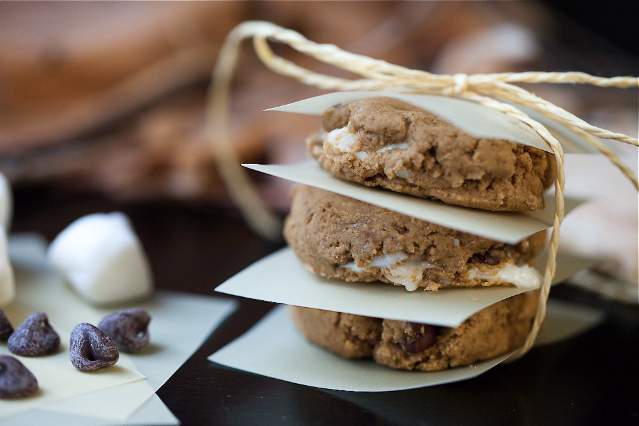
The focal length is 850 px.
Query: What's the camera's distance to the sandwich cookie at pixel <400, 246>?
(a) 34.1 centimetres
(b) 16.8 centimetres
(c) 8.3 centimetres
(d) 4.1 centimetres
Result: b
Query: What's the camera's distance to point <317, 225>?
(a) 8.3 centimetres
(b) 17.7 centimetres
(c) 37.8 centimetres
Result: b
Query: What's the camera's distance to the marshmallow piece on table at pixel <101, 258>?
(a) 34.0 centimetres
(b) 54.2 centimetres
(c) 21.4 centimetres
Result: c
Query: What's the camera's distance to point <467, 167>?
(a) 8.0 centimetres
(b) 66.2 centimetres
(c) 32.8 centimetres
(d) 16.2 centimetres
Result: d
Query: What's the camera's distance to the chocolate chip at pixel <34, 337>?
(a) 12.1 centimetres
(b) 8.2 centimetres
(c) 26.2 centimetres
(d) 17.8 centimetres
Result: d
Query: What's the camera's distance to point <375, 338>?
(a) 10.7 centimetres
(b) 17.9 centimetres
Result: b
